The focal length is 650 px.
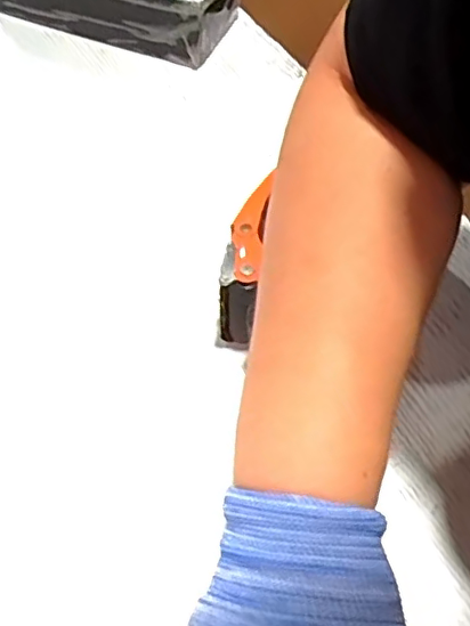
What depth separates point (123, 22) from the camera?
55.9 centimetres

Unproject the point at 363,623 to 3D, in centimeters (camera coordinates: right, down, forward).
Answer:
(4.4, 10.6, 21.7)

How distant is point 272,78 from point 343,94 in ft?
1.024

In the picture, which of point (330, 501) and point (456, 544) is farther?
point (456, 544)

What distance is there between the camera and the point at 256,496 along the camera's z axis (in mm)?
242

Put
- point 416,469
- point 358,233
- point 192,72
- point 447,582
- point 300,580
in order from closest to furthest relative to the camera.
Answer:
1. point 300,580
2. point 358,233
3. point 447,582
4. point 416,469
5. point 192,72

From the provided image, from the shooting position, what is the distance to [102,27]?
1.865 ft

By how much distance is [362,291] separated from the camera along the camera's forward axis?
26.4 cm

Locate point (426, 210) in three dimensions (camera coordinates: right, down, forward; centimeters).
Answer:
(8.3, -4.4, 28.2)

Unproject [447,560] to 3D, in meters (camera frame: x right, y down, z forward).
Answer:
(0.111, 0.130, 0.334)

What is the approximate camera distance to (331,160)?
0.285m

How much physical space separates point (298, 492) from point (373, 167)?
139mm

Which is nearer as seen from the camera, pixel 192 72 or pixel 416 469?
pixel 416 469

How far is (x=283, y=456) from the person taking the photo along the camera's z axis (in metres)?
0.242

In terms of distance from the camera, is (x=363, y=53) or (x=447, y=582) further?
(x=447, y=582)

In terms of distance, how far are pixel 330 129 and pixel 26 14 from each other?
0.423 metres

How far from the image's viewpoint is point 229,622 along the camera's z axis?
0.228m

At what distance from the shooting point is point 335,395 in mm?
250

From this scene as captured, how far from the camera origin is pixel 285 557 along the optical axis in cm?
23.1

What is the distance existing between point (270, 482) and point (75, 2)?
48.1 cm

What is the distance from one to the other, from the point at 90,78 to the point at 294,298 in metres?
0.395

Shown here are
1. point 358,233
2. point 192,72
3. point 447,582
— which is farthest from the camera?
point 192,72

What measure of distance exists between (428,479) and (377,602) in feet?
0.484
